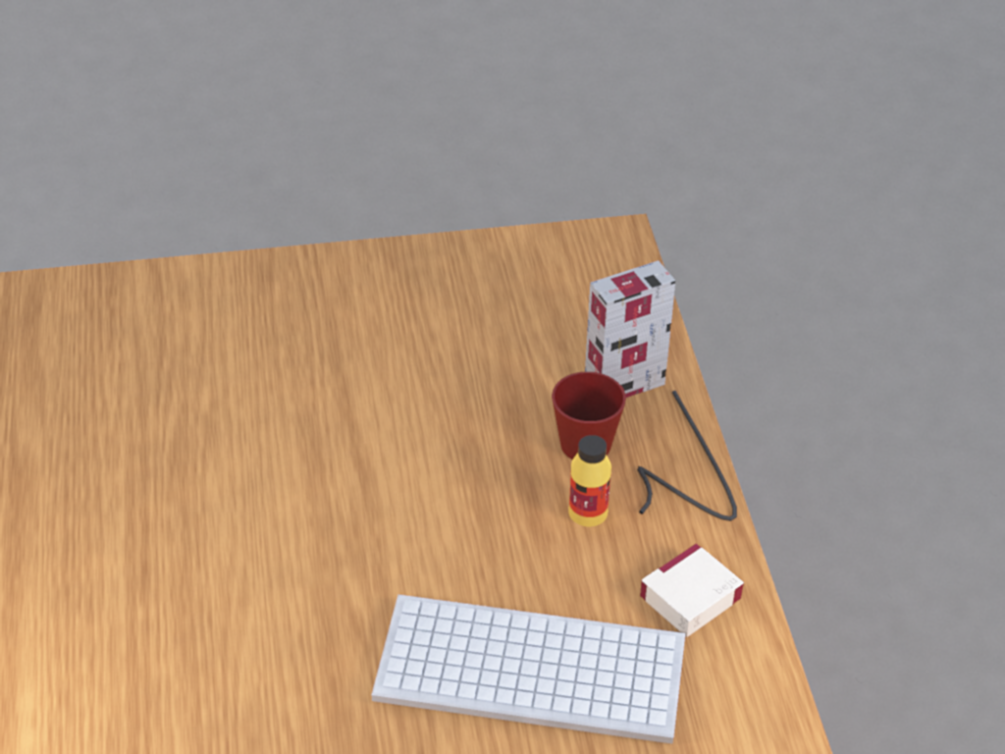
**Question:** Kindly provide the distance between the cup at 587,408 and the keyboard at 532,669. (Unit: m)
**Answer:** 0.37

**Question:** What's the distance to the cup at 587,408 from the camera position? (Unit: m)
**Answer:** 2.05

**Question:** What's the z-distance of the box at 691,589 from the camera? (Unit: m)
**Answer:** 1.86

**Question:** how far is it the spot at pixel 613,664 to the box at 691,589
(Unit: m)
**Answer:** 0.12

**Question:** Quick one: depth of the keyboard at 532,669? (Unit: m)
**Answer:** 1.80

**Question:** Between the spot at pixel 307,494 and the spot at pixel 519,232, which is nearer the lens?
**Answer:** spot at pixel 307,494

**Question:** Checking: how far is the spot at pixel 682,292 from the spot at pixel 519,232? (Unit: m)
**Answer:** 1.05

